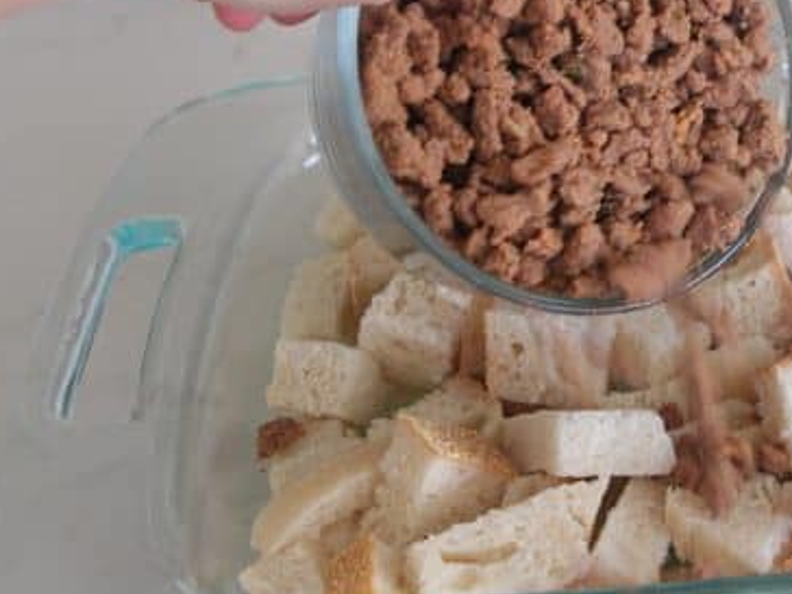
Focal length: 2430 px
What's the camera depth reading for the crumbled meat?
around 66.0 cm
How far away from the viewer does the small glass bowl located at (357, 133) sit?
around 64.1 cm
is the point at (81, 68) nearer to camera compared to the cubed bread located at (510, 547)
no
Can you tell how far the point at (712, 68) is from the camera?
around 68.0 cm
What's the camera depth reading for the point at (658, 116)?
around 66.9 cm
